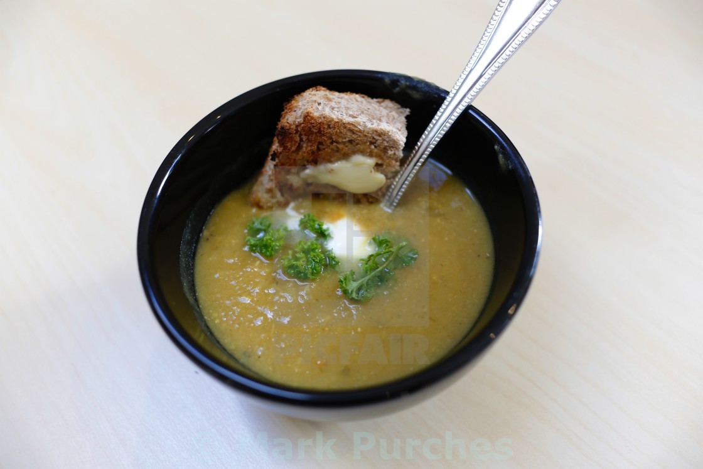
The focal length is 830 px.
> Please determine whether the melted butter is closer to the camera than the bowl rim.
No
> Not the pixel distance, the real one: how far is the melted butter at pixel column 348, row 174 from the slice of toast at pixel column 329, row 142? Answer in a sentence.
From the melted butter at pixel column 348, row 174 to the slice of toast at pixel column 329, row 142 it is 1.6 cm.
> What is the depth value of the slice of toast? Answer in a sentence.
The slice of toast has a depth from the camera of 32.5 cm.
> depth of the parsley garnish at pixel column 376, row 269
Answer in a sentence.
In this image, the depth of the parsley garnish at pixel column 376, row 269 is roughly 30.9 cm.
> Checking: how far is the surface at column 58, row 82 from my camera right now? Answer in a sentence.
The surface at column 58, row 82 appears at a camera distance of 39.7 cm.
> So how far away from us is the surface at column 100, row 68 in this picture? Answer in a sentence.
The range from the camera to the surface at column 100, row 68 is 40.1 cm.
